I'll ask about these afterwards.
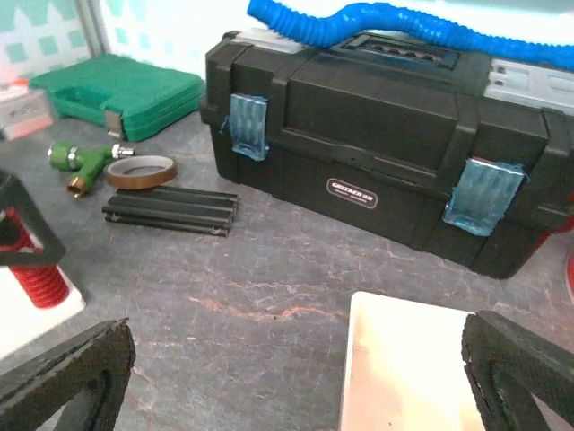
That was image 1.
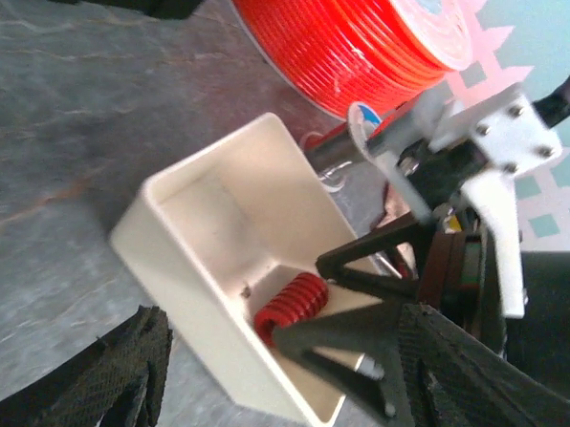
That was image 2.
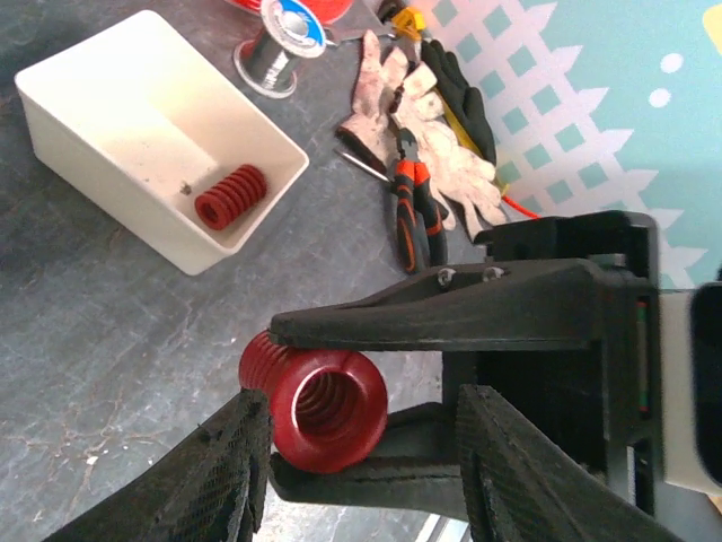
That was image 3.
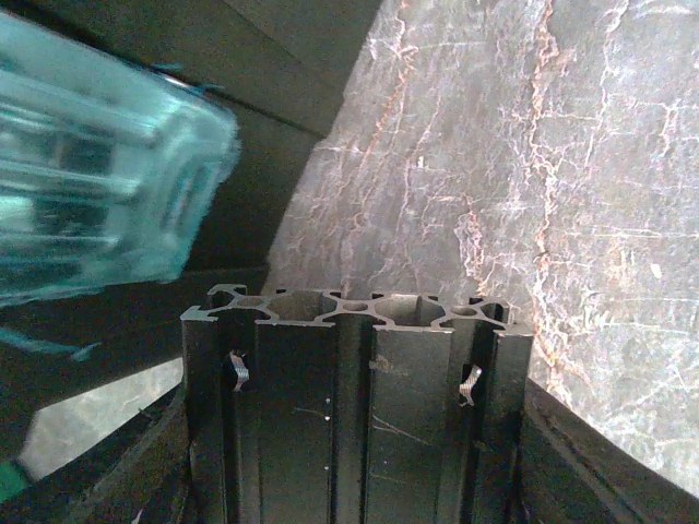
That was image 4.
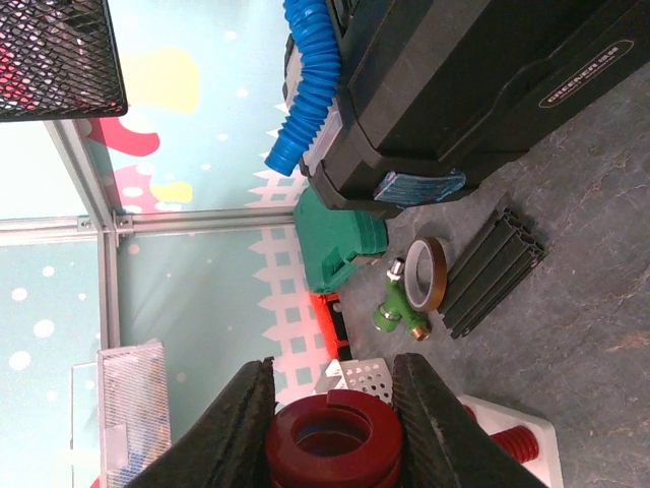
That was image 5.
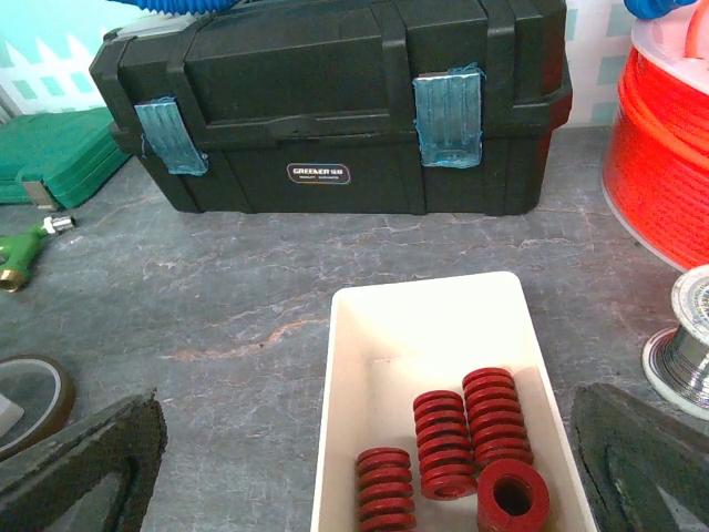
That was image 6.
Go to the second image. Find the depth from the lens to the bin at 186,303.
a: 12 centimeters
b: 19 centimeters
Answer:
b
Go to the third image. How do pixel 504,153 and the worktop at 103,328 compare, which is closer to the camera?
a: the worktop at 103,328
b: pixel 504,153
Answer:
a
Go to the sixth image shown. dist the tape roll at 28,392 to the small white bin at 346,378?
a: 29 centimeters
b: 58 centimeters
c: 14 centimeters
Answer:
a
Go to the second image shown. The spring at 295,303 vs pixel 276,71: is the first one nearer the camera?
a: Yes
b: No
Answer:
a
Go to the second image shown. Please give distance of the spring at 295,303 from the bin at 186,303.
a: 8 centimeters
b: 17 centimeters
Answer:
a
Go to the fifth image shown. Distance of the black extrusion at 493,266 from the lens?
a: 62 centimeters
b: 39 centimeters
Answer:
b
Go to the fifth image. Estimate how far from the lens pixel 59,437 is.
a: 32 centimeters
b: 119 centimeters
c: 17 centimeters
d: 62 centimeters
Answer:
d
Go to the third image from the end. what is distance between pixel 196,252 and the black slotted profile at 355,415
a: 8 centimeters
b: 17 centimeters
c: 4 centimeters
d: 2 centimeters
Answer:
a
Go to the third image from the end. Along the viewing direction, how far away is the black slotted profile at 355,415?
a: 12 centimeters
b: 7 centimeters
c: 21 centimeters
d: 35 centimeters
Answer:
b
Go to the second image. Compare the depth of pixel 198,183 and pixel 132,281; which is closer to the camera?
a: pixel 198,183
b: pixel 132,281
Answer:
b
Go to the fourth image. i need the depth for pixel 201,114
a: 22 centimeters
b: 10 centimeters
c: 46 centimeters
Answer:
b
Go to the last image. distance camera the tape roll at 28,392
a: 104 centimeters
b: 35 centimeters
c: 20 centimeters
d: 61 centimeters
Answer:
b
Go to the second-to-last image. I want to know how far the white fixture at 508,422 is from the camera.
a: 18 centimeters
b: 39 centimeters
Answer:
b
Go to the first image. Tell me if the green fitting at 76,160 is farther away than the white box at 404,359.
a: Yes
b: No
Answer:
a
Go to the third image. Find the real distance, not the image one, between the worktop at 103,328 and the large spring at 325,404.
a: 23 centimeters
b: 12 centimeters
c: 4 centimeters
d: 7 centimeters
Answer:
a
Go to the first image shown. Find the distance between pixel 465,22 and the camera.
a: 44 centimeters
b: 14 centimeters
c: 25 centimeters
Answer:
a
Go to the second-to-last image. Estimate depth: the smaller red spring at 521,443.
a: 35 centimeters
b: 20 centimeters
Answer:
a
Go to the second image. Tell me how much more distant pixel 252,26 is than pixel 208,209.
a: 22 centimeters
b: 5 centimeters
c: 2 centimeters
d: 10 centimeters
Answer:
d
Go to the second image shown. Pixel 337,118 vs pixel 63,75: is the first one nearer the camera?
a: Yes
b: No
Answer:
b
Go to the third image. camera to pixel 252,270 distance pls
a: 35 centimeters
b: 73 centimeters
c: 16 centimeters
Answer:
a
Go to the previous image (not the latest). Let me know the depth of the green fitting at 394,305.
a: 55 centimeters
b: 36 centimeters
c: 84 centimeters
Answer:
a
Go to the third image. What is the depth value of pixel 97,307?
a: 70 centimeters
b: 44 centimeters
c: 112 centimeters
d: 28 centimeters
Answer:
d
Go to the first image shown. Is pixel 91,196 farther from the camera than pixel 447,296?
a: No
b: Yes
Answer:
b
